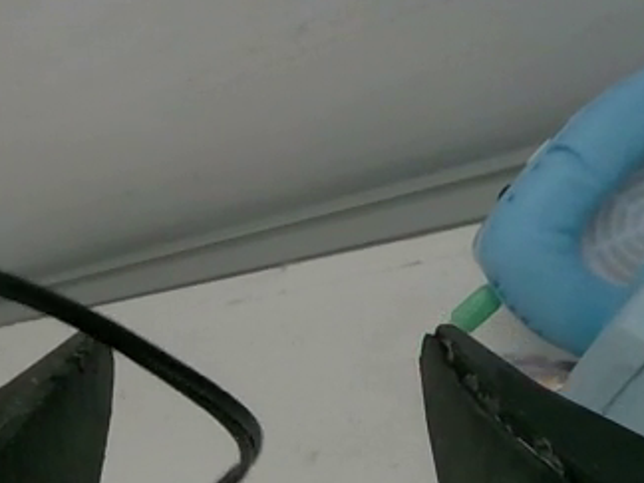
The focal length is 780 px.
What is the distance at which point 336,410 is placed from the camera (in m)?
0.366

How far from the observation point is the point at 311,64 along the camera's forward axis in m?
0.427

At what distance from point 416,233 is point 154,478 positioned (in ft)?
0.619

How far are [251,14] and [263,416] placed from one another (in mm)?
207

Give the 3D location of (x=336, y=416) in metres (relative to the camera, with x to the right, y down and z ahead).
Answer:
(0.006, 0.081, 0.364)

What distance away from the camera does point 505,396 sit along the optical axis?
105 mm

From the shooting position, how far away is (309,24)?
1.334 feet

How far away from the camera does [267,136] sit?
47.7 cm

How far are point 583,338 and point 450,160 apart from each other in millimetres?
216

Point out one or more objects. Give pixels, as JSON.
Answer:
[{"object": "cable", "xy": [48, 299]}]

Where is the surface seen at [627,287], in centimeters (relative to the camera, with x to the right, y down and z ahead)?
(9.7, 1.4, 25.5)

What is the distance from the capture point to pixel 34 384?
0.109 meters

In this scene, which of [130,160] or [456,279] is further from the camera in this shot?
[130,160]

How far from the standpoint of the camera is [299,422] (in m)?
0.374

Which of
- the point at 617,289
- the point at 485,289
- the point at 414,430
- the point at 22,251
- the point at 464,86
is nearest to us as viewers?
the point at 617,289

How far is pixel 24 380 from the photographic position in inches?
4.34

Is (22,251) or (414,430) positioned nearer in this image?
(414,430)

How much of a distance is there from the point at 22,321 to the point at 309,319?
0.931 ft
